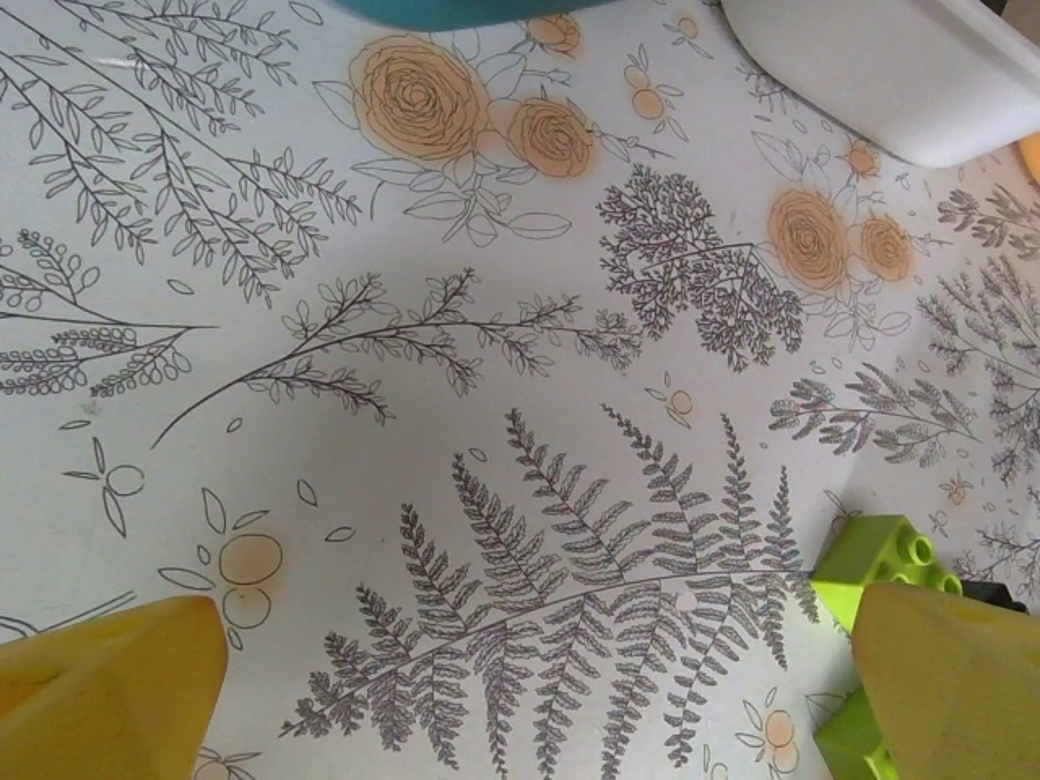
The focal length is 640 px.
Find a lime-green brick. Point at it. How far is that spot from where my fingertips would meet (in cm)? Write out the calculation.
Where the fingertips would meet: at (537, 622), depth: about 9.4 cm
Lime-green brick: at (879, 548), depth: about 19.0 cm
Forward = object depth - fingertip depth = 19.0 - 9.4 = 9.6 cm
Right of the fingertips: about 10.5 cm
Down from the fingertips: about 1.3 cm
Distance = sqrt(forward^2 + right^2 + down^2) = sqrt(9.6^2 + 10.5^2 + 1.3^2) = 14.3 cm
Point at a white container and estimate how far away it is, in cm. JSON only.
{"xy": [933, 80], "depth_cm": 21.9}
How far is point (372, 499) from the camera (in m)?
0.151
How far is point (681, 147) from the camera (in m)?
0.215
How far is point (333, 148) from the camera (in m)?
0.165
